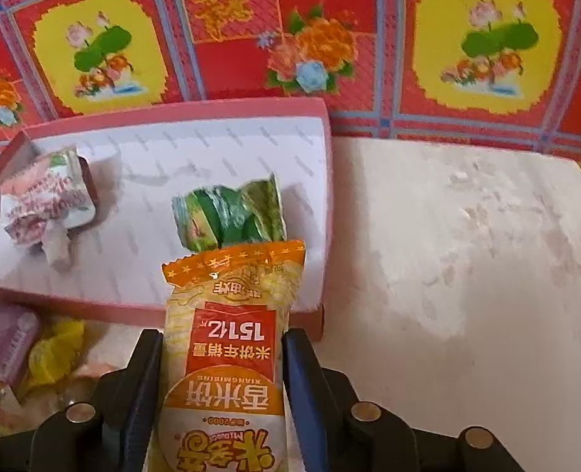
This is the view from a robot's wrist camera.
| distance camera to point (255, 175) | 26.4 cm. |
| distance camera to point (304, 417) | 8.5 cm. |
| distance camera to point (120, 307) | 17.0 cm. |
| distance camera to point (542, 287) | 19.0 cm. |
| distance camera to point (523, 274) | 19.7 cm. |
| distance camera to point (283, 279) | 13.1 cm. |
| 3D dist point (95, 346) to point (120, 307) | 3.8 cm. |
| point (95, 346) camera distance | 18.5 cm. |
